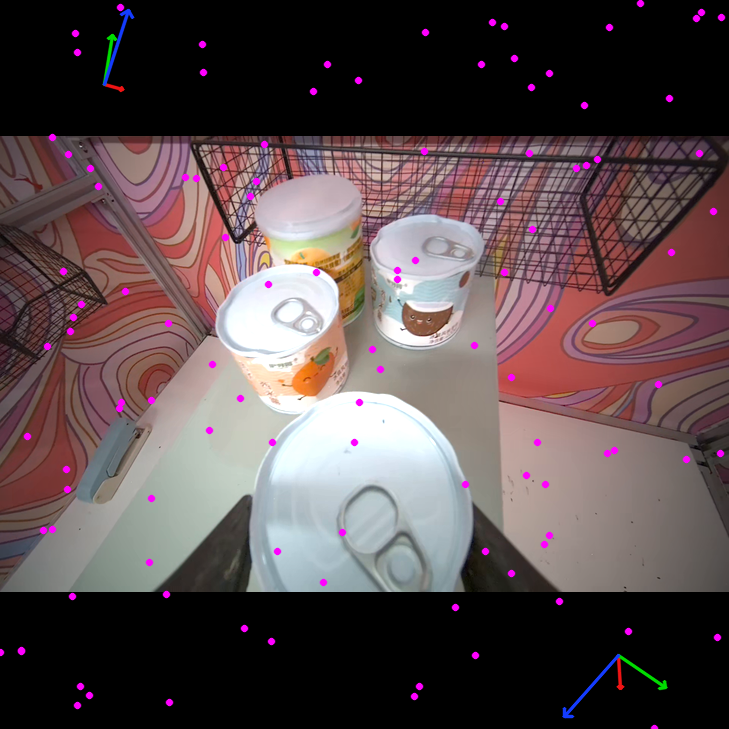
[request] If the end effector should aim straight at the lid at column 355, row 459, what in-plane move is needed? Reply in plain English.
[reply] Correction is 0.1 inches to the right and 0.8 inches up.
